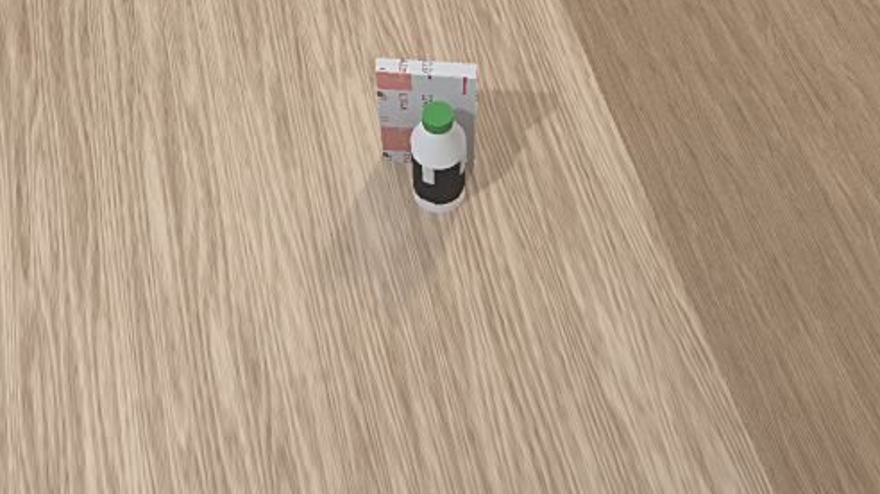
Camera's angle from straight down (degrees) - 31°
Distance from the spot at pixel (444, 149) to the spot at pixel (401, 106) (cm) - 7.1 cm
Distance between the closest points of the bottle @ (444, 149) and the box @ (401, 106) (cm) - 0.6 cm
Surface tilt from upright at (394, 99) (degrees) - 0°
